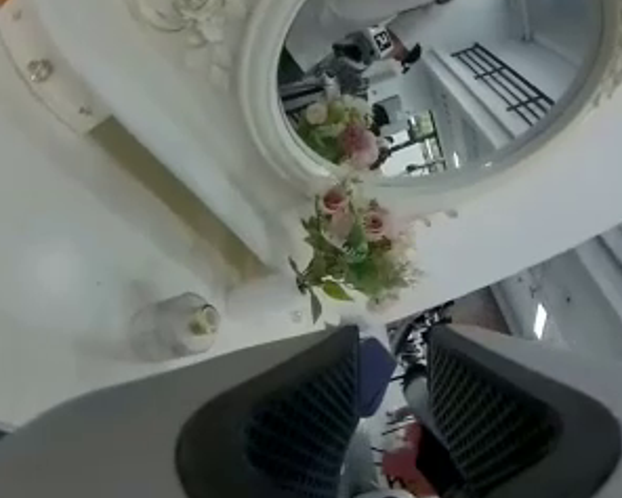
**Which one is farther, camera-wise: the surface at (112, 61) or the surface at (202, 192)?**
the surface at (202, 192)

**Which lies at a shorter distance from the camera: the surface at (307, 213) or the surface at (581, 320)?**
the surface at (307, 213)

**From where the camera stands, is the surface at (139, 110) or the surface at (253, 280) closer?**
the surface at (139, 110)

**need distance the surface at (618, 171) to the surface at (581, 320)
(Unit: cm) Roughly is fine.**
~330 centimeters

